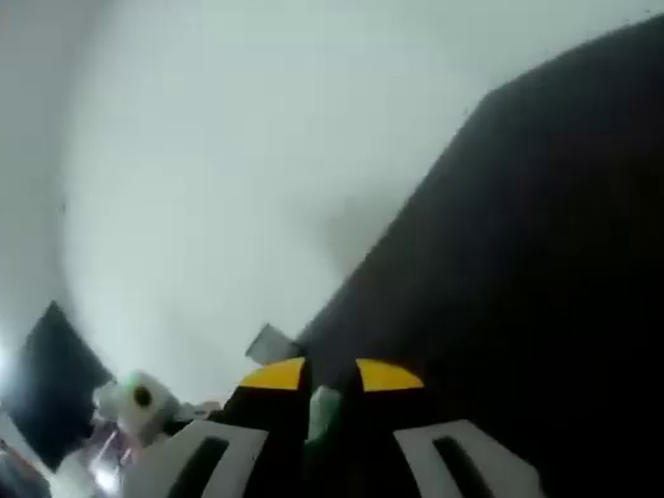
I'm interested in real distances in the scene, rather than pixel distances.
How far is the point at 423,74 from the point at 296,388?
60.5 cm

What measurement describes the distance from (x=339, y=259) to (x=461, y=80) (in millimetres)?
528

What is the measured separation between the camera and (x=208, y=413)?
22.2cm

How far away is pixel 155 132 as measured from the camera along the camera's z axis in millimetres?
673

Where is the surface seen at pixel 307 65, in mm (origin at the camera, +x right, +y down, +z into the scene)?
(-55, -421, 513)

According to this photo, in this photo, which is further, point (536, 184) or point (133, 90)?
point (133, 90)

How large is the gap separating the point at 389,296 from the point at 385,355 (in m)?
0.10

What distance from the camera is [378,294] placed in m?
0.33

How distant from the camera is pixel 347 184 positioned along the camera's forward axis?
0.61 m

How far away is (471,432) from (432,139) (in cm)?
58.3

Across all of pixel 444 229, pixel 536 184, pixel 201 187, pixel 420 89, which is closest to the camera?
pixel 536 184

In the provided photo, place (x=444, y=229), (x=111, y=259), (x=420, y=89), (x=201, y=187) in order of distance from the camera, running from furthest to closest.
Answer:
1. (x=111, y=259)
2. (x=201, y=187)
3. (x=420, y=89)
4. (x=444, y=229)

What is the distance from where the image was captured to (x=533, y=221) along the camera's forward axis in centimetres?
12.0

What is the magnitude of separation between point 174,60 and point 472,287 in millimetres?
914

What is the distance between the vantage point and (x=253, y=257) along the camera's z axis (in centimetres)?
75.7

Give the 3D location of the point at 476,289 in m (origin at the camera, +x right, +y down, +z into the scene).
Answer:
(0.086, 0.025, 0.143)

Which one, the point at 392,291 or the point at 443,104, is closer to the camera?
the point at 392,291

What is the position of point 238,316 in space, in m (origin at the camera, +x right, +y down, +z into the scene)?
(-0.323, 0.237, 0.870)

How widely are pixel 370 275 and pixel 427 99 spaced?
1.285 feet

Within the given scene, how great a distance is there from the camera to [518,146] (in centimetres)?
18.2

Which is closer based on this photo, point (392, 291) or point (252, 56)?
point (392, 291)

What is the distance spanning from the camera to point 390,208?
61.2 cm

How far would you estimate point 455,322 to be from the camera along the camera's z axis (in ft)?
0.47
